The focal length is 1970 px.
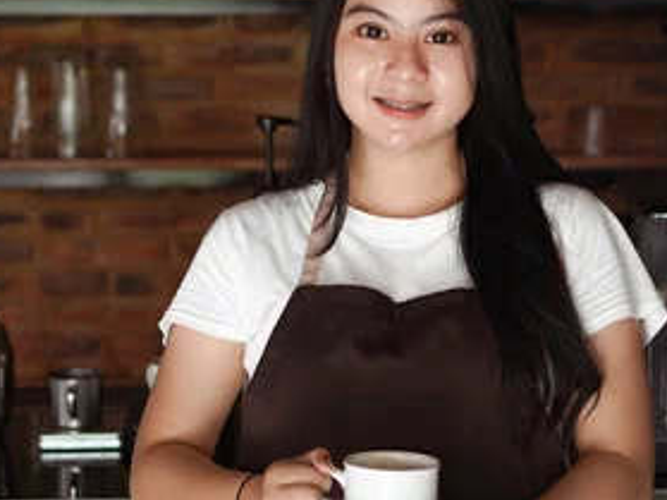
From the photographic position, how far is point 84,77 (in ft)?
14.6

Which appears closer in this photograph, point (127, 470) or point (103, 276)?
point (127, 470)

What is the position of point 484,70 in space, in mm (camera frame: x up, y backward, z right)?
(178, -1947, 149)

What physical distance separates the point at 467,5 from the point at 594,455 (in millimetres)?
464

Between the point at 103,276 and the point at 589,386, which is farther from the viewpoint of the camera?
the point at 103,276

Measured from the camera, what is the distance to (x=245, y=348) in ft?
6.56

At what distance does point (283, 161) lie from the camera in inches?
178

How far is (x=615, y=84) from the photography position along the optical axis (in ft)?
15.4

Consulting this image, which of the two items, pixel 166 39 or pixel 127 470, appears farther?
pixel 166 39

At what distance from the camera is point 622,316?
198 cm

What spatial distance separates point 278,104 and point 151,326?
2.00 ft

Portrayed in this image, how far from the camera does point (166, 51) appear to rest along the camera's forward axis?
463 centimetres

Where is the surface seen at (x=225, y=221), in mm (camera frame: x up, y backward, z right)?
(29, -2024, -110)

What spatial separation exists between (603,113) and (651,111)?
137mm

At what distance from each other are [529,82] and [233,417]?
2.19 m

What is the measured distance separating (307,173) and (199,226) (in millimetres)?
2611

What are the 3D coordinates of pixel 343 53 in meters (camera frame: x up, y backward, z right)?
(0.19, -1.94, 0.01)

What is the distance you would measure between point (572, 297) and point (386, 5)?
35 cm

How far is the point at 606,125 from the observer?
469 cm

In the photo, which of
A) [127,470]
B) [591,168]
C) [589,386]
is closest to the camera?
[589,386]

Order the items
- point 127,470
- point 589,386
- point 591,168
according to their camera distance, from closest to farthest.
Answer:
1. point 589,386
2. point 127,470
3. point 591,168

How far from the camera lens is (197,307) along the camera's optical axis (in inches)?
77.6

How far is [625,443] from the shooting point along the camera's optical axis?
1971mm
